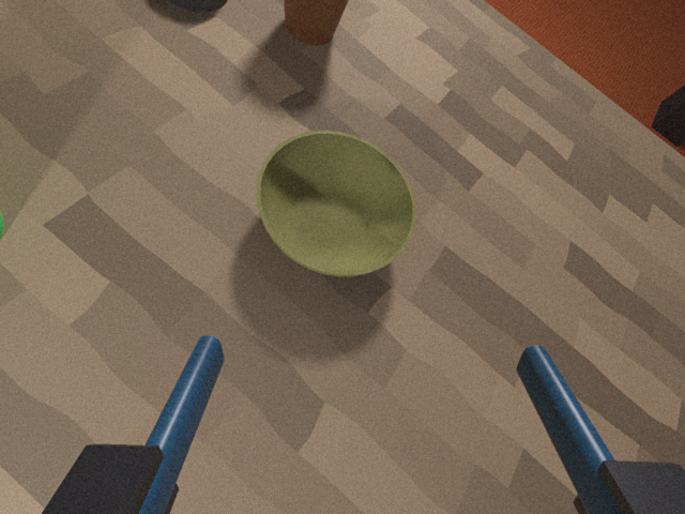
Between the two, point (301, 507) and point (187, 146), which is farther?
point (187, 146)

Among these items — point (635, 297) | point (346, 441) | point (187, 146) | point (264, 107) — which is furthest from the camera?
point (635, 297)

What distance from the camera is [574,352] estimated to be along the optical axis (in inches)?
12.25

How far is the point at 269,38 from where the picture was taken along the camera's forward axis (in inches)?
14.09

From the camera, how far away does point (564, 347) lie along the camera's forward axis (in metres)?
0.311

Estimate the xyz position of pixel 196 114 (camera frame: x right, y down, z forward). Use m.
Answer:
(-0.127, -0.124, 0.302)

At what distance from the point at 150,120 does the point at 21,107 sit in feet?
0.288

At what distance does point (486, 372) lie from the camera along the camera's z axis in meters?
0.282

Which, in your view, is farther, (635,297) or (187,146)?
(635,297)

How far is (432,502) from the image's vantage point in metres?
0.237

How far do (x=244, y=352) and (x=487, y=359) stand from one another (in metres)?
0.193

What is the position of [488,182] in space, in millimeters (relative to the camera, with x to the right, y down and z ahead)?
(151, -77, 362)

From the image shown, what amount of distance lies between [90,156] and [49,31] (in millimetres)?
132

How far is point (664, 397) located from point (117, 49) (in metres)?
0.580

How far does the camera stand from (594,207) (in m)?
0.390

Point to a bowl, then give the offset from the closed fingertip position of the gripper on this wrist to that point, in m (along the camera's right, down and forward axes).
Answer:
(335, 203), offset (-0.016, -0.080, 0.174)

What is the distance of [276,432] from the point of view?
229mm

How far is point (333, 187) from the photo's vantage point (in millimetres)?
305
